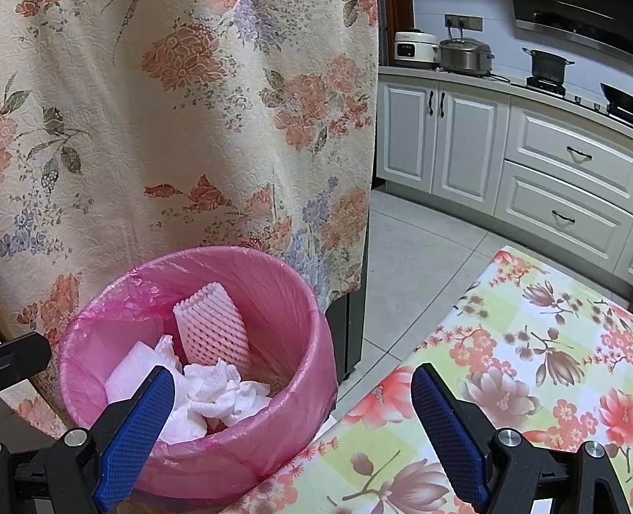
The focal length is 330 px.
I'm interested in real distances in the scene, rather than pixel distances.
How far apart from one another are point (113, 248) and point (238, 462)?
265 mm

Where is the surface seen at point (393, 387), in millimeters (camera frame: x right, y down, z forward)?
(71, 117, 279)

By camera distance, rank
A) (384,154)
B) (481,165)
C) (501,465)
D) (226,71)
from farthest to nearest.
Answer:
1. (384,154)
2. (481,165)
3. (226,71)
4. (501,465)

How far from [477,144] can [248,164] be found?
1.49 metres

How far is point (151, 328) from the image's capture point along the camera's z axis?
342 mm

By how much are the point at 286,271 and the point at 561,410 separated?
0.31 metres

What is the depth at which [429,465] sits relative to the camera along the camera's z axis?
8.41 inches

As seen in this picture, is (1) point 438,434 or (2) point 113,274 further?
(2) point 113,274

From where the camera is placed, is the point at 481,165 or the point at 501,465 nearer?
the point at 501,465

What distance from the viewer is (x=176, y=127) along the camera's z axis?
30.4 centimetres

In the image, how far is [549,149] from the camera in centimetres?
119.1

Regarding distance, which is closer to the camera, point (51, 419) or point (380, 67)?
point (51, 419)

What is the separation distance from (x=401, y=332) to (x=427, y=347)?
2.800 feet

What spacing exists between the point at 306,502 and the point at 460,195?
1742 mm

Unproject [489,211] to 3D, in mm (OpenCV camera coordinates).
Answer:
(916, -252, 1571)

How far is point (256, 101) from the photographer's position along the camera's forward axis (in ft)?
1.15

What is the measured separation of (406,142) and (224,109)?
5.359ft

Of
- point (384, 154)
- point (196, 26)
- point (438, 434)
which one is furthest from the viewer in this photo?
point (384, 154)

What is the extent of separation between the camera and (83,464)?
2.12 inches

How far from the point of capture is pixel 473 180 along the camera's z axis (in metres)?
1.57

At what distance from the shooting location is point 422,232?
165.5cm

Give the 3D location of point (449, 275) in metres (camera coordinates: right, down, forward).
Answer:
(0.581, 0.073, 1.369)

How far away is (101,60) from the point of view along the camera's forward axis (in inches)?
9.07
